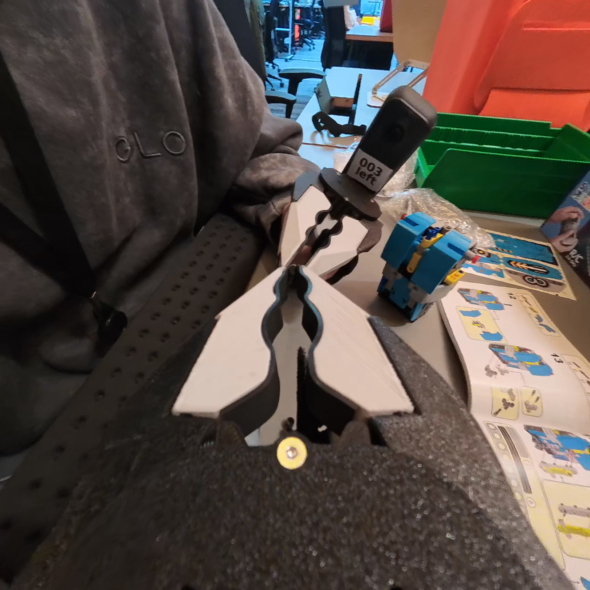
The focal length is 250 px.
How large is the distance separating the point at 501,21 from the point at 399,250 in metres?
0.555

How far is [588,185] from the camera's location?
1.165ft

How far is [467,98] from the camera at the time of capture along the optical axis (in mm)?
528

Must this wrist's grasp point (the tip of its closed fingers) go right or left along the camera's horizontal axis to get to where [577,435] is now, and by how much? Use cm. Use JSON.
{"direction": "right", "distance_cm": 25.0}

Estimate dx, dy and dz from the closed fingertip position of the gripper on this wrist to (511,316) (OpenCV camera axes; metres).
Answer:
(0.264, 0.041, 0.149)

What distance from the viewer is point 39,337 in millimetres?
218

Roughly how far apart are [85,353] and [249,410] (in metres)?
0.268

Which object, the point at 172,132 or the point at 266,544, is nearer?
the point at 266,544

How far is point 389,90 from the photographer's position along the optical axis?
3.430 feet

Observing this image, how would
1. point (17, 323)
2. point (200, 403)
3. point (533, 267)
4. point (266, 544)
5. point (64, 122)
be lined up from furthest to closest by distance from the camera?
point (533, 267) > point (17, 323) > point (64, 122) > point (200, 403) > point (266, 544)

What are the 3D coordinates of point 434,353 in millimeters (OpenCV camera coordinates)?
(154, 65, 274)

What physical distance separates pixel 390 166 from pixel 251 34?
147.3cm

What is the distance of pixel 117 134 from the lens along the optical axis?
0.707ft

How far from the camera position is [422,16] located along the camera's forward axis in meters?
0.806

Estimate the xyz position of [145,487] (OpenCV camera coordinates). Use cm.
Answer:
(-2.8, 3.6, 4.7)

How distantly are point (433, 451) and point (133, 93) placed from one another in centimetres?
31.7

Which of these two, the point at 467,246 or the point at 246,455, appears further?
the point at 467,246

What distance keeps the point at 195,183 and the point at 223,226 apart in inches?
3.32

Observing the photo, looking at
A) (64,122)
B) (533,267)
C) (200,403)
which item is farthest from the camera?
(533,267)

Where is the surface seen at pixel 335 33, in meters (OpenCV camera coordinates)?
(0.396, -2.539, 2.405)

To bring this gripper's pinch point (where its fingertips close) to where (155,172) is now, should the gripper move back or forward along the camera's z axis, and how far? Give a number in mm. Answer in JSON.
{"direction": "forward", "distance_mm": 103}

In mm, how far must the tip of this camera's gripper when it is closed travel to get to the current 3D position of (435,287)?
150

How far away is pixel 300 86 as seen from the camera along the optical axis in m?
3.408

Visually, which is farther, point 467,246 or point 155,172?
point 155,172

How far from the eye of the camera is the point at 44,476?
6.93 inches

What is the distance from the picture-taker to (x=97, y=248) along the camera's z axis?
21.5 centimetres

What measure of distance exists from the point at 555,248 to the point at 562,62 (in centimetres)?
35.4
